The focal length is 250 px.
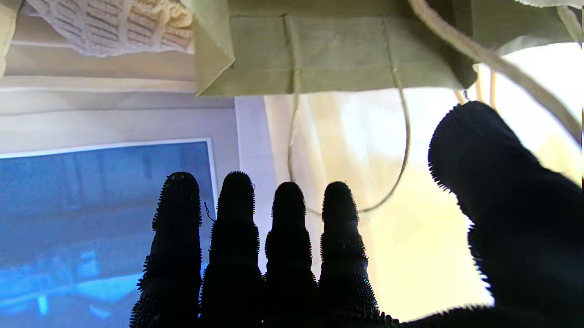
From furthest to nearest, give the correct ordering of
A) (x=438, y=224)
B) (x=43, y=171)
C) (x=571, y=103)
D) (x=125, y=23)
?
1. (x=571, y=103)
2. (x=438, y=224)
3. (x=125, y=23)
4. (x=43, y=171)

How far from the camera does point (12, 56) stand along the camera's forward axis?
0.237 metres

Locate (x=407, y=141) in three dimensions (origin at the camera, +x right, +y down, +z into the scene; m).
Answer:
(0.167, -0.036, 0.349)

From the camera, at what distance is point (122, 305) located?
0.237 metres

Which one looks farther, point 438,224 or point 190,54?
point 438,224

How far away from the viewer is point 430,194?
1.120 ft

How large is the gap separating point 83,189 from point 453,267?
44.2 cm

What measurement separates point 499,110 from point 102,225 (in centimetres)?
58.3

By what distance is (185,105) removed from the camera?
26.9 cm

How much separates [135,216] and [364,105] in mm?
300

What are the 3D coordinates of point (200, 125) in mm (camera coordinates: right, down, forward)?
(-94, -45, 268)

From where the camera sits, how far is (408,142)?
348 millimetres

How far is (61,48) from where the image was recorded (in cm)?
25.5

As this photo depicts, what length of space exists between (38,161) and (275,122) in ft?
0.752

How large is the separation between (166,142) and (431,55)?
256 millimetres

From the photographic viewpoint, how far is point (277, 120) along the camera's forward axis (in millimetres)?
293

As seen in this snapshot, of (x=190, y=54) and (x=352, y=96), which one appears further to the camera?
(x=352, y=96)

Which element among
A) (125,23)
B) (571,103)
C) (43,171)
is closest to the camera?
(43,171)

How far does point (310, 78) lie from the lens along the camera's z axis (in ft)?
0.603

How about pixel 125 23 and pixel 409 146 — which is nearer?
pixel 125 23

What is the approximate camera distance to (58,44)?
0.256m

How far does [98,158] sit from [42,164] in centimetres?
4.5

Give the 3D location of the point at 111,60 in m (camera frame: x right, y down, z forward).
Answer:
(-0.189, -0.114, 0.265)
